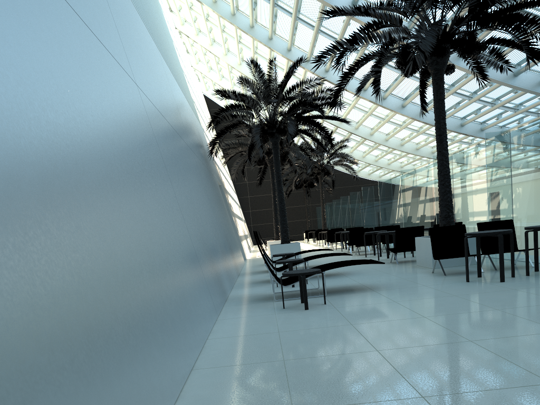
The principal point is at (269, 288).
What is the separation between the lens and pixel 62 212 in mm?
2380

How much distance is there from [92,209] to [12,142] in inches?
30.5

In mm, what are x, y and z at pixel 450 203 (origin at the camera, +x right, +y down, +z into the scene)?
(3876, -1813, 9895)

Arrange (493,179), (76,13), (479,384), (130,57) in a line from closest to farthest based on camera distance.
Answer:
(479,384)
(76,13)
(130,57)
(493,179)

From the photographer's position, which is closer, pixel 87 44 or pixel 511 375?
pixel 511 375

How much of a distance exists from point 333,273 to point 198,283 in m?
5.52

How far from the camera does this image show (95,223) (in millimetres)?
2805

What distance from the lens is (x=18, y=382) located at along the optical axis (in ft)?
5.12

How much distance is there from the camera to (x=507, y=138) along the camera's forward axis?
30.5 feet

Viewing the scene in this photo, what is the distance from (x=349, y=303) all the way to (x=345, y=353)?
255 centimetres

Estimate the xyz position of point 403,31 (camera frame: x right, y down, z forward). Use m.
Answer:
(3.01, -5.79, 10.39)

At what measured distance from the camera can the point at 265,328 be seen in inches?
213

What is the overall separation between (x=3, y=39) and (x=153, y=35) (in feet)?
32.7

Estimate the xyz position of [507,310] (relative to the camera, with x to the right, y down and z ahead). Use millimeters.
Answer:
(2600, 250, 5044)

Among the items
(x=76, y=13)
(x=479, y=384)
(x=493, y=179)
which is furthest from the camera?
(x=493, y=179)

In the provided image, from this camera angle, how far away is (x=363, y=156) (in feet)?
108

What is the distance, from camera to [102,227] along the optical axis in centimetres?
291

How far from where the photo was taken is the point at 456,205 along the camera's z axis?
1215 centimetres

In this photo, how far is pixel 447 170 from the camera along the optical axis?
9.84m

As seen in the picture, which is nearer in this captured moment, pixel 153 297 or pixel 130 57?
pixel 153 297

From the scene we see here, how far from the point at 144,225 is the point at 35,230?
2.01 metres

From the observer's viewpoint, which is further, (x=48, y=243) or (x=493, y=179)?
(x=493, y=179)

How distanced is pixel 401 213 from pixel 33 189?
1611cm
